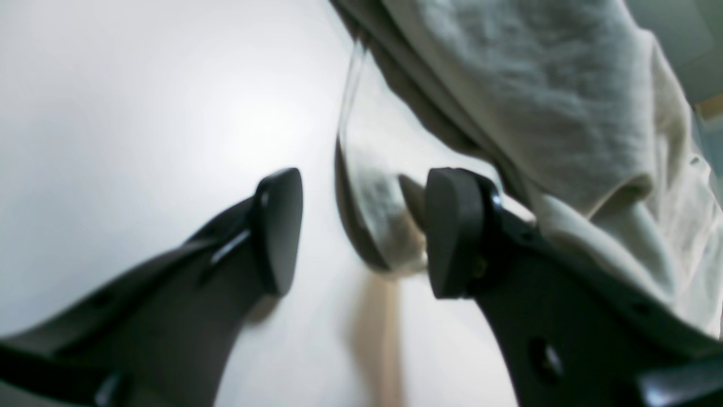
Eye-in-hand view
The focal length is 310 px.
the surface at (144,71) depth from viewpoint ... 11.0 centimeters
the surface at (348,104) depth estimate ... 15.1 centimeters
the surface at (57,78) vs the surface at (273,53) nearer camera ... the surface at (57,78)
